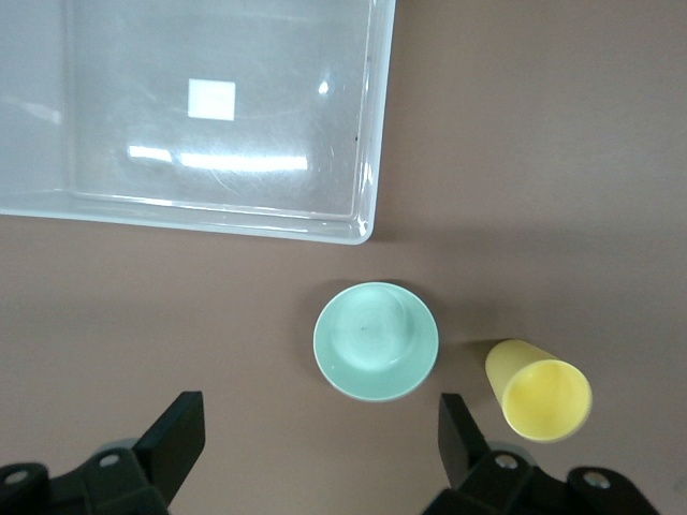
true distance pixel (616, 48) to pixel (136, 77): 462 mm
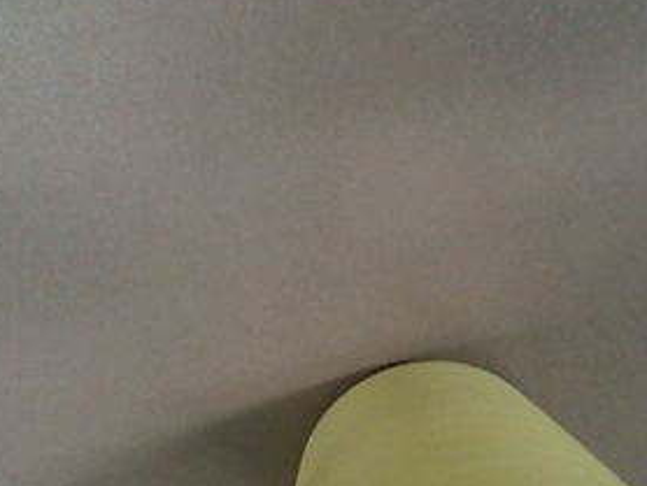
true distance pixel (201, 24) to pixel (205, 8): 3 mm
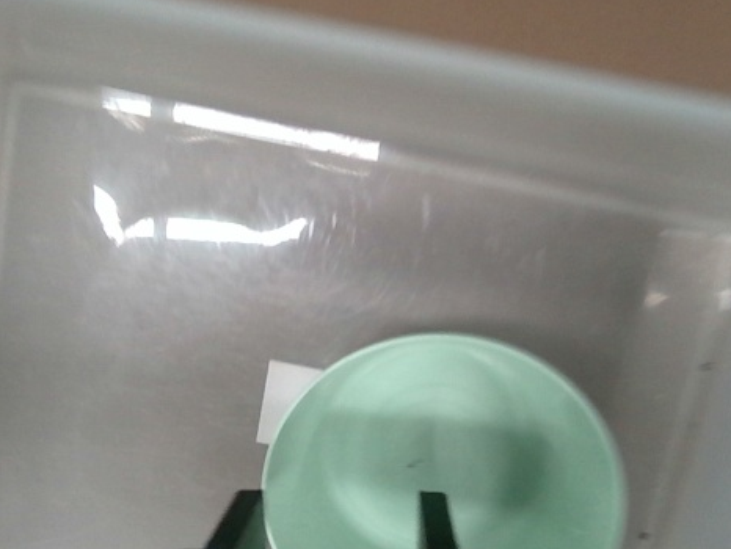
true distance pixel (25, 217) to pixel (143, 74): 81 mm
